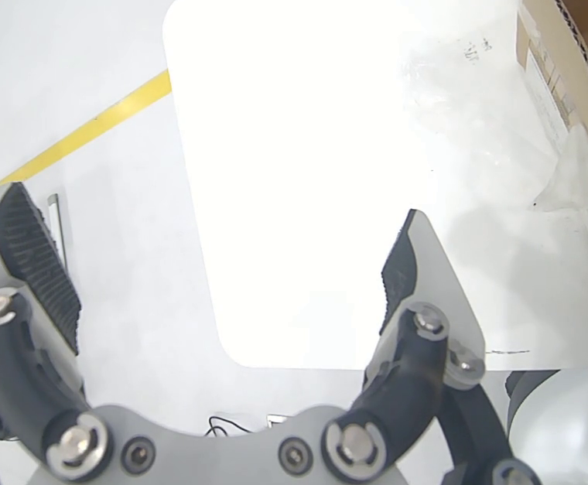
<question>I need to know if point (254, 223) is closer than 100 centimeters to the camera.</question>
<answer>Yes.</answer>
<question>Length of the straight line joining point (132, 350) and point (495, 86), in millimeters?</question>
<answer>approx 1567 millimeters</answer>
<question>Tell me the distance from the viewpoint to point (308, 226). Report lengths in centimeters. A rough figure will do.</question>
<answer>The camera is 49 centimeters from point (308, 226).</answer>
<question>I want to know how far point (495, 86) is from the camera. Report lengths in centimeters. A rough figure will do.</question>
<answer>The depth is 38 centimeters.</answer>
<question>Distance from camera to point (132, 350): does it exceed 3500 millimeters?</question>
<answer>No.</answer>
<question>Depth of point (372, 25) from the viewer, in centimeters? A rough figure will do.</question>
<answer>42 centimeters or so.</answer>
